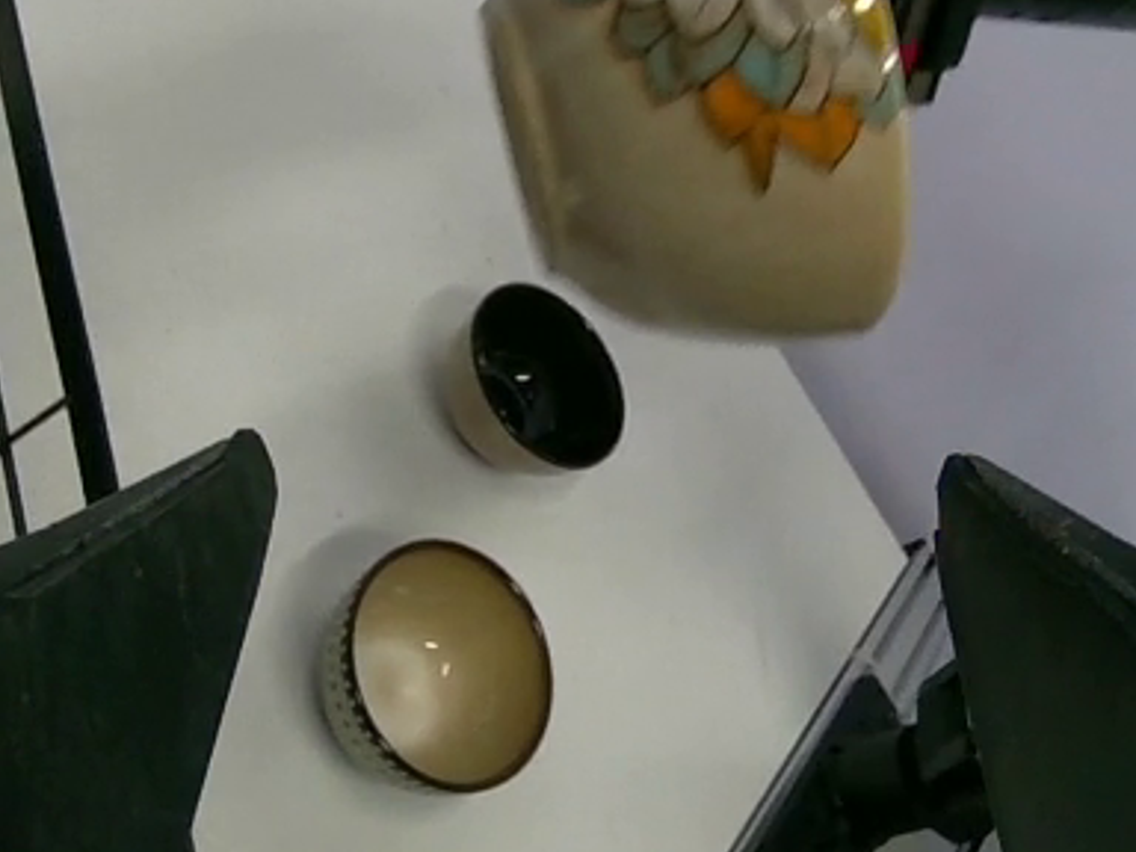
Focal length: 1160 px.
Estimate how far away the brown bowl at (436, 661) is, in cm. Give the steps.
True size ≈ 10.8 cm
Edge pixels: (436, 542), (436, 788)
Size in pixels = 788 - 542 = 246 px
Distance = focal length · true size / size in pixels = 1160 · 10.8 / 246 = 50.9 cm
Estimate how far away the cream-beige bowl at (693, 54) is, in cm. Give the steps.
True size ≈ 7.4 cm
Edge pixels: (506, 132), (894, 38)
Size in pixels = √((894 - 506)² + (132 - 38)²) = 399 px
Distance = focal length · true size / size in pixels = 1160 · 7.4 / 399 = 21.5 cm
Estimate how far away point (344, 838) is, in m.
0.499
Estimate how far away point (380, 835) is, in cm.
51.1
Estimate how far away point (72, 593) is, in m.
0.096
